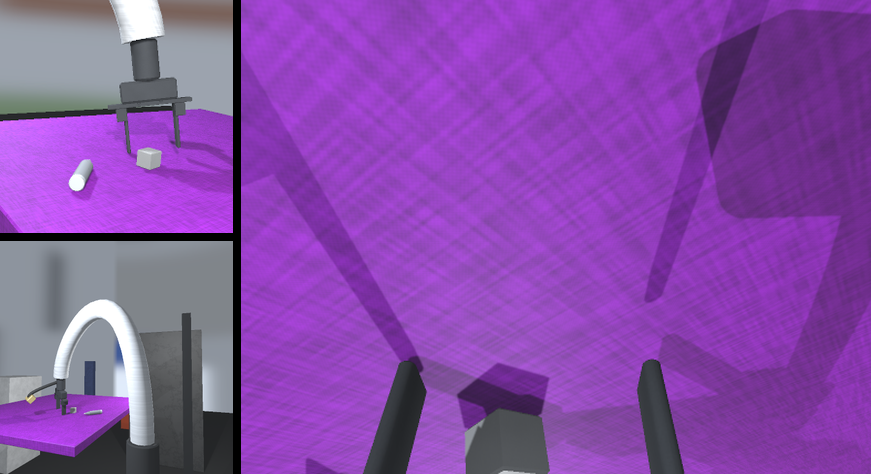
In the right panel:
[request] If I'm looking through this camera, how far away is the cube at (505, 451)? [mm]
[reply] Around 156 millimeters.
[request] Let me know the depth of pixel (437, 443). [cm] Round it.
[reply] 18 centimeters.
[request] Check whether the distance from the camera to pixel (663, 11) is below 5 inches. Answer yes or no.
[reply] Yes
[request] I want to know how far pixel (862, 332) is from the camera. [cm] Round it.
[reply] Roughly 18 centimeters from the viewpoint.
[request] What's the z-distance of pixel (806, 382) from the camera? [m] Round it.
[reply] I'd estimate 0.21 meters.
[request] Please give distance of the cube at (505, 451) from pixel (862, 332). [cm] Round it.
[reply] Best guess: 16 centimeters.
